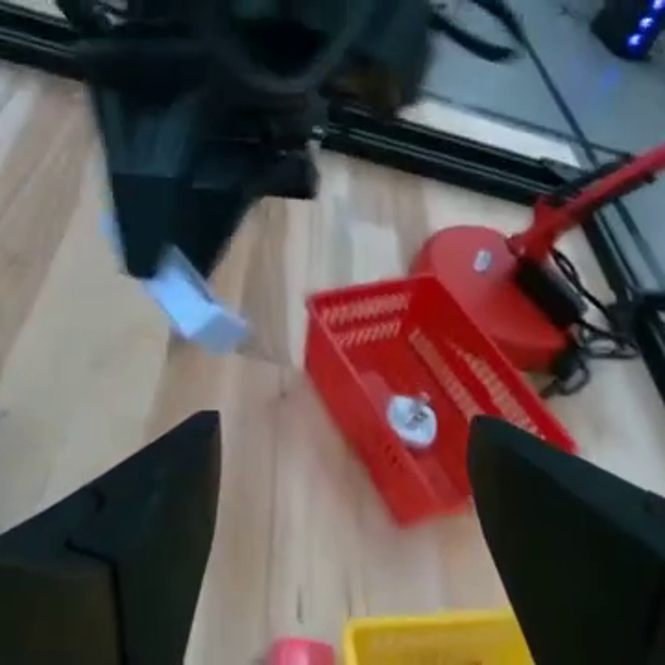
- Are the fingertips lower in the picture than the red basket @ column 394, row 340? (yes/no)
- Yes.
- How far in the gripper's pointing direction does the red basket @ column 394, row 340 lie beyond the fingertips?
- Roughly 31.9 cm ahead of the tips.
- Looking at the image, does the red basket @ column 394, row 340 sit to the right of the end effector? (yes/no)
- Yes.
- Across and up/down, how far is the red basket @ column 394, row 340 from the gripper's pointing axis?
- It's 6.5 cm to the right and 10.4 cm down in the gripper's frame.
